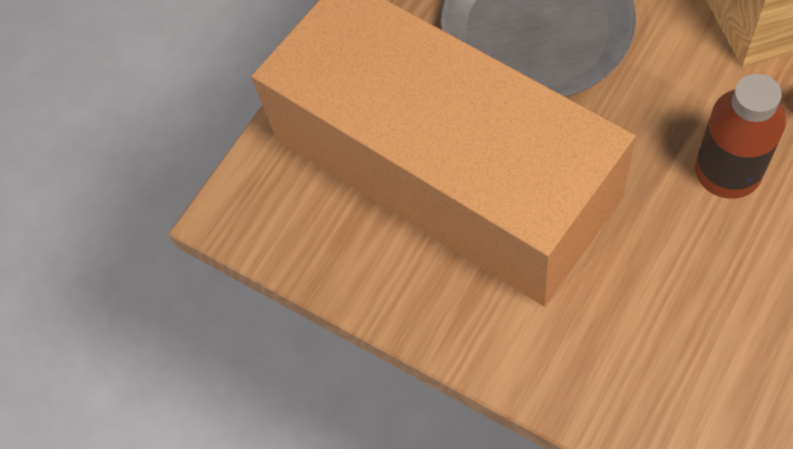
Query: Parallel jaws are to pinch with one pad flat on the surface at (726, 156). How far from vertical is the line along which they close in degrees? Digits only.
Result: 90
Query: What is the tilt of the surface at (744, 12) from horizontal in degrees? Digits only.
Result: 90
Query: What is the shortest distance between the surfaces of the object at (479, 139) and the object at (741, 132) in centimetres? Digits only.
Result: 6
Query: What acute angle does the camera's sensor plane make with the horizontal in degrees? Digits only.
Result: 26
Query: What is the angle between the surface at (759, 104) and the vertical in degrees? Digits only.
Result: 90
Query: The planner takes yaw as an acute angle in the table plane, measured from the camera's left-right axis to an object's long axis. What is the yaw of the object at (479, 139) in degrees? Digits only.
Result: 37
